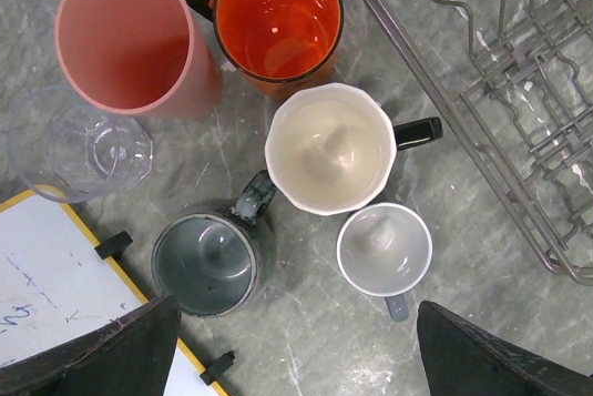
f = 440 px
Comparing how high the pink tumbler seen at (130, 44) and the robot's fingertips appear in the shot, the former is higher.
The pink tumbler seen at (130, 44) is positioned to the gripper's left.
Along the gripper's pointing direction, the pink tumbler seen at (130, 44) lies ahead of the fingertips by 23cm.
